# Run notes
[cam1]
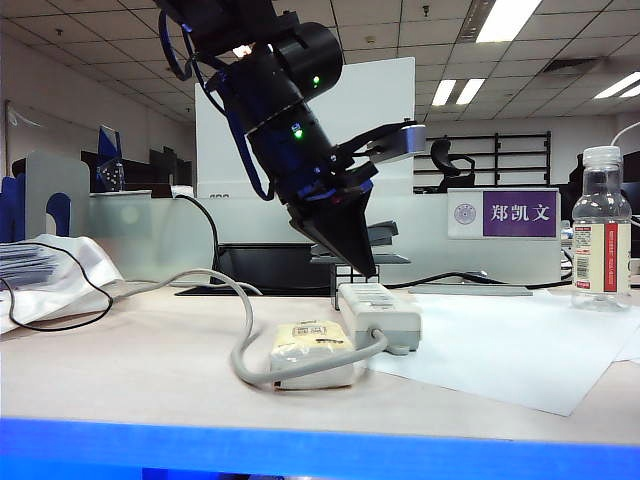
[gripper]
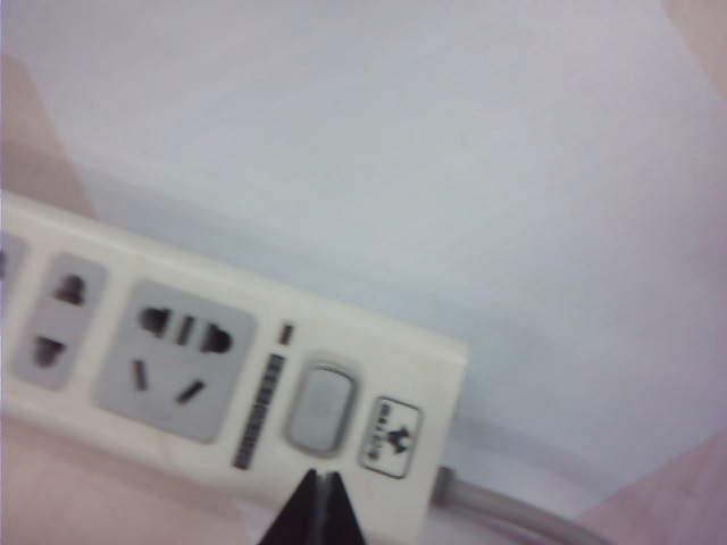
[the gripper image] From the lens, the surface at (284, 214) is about 174 mm away.
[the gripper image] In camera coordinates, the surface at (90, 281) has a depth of 135 mm.
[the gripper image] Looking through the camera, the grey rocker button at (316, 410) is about 131 mm away.
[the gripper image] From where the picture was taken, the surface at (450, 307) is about 171 mm away.
